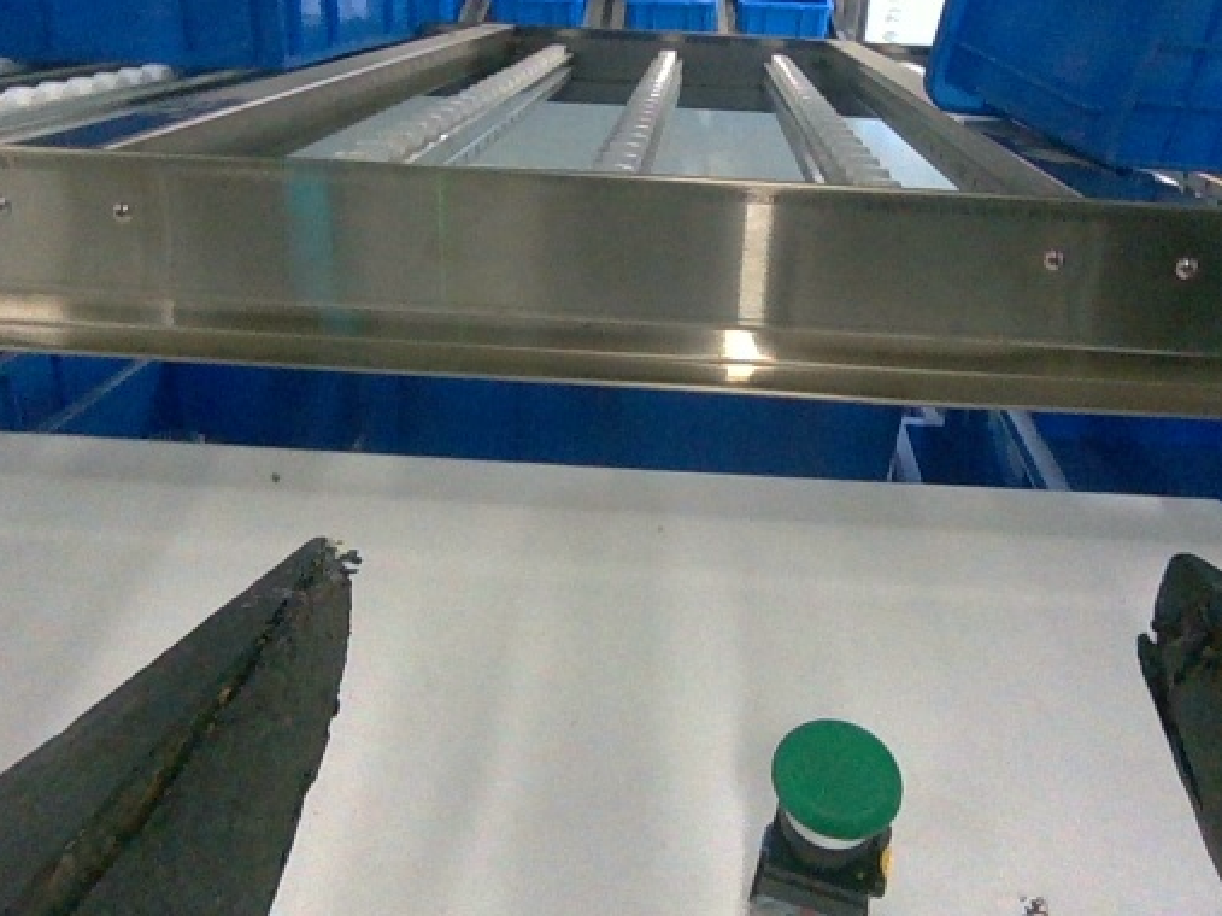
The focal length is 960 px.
true width of the green button seen at (x=837, y=777) (mm): 37
